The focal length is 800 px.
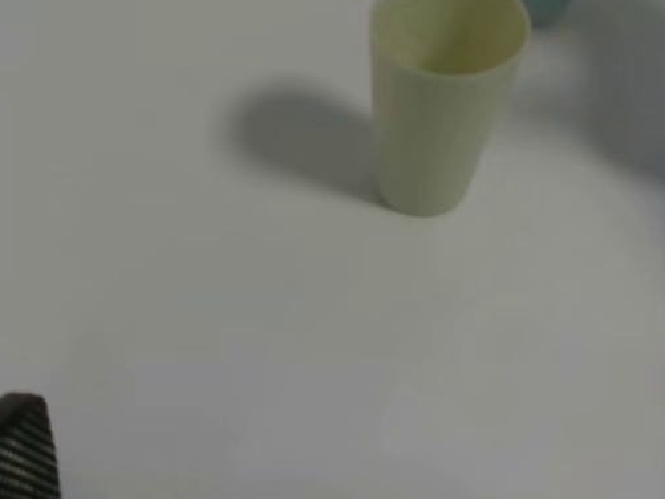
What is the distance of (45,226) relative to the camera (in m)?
0.362

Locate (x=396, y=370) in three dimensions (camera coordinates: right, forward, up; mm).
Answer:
(25, 321, -48)

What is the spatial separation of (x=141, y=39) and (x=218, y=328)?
200 mm

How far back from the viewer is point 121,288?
1.121ft

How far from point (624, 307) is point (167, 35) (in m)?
0.281

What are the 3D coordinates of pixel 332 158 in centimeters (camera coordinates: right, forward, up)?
(0.0, 39.6, 4.5)

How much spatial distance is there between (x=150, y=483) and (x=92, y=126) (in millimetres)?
195

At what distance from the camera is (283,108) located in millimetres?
418

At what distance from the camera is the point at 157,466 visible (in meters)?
0.292

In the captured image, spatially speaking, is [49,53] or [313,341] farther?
[49,53]

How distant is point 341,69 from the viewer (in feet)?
1.436

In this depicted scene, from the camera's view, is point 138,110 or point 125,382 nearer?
point 125,382

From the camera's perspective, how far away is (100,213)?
369 millimetres

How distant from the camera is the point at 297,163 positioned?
0.393 metres

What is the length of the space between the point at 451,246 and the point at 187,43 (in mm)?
195

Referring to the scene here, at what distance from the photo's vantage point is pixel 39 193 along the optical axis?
0.375 metres

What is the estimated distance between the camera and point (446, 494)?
0.950 ft

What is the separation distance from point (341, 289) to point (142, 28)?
0.692 ft

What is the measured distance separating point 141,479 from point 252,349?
6.7 centimetres

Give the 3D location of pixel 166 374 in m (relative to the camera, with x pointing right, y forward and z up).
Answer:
(-0.066, 0.316, -0.050)

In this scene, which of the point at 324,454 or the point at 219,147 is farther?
the point at 219,147
